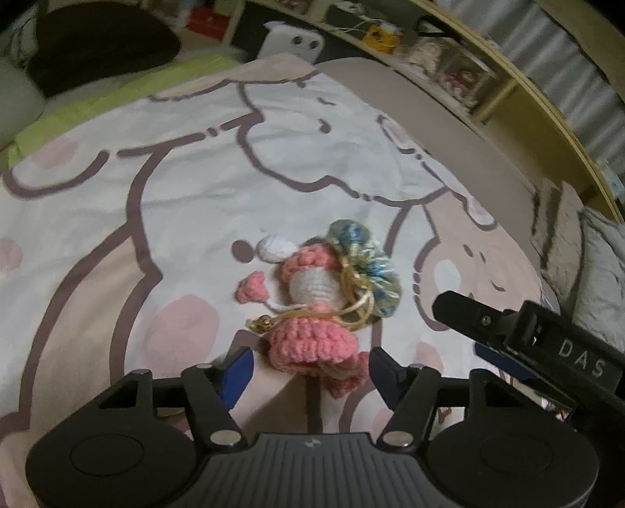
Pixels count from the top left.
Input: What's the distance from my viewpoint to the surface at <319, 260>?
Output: 20.1 cm
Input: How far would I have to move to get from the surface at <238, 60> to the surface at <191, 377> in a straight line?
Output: 116.7 cm
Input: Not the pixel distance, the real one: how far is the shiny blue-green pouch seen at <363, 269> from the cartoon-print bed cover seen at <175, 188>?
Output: 16.2 cm
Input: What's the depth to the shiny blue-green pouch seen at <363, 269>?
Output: 18.4 cm
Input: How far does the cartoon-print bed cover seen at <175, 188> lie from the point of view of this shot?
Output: 21.1 cm
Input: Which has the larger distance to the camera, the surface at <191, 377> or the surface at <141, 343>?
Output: the surface at <141, 343>
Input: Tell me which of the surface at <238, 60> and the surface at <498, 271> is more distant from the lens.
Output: the surface at <238, 60>
